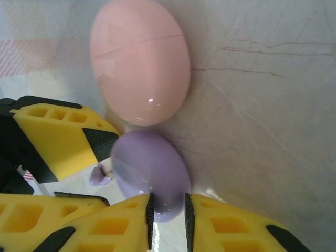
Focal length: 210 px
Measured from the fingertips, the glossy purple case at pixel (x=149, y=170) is 0.7 inches away.
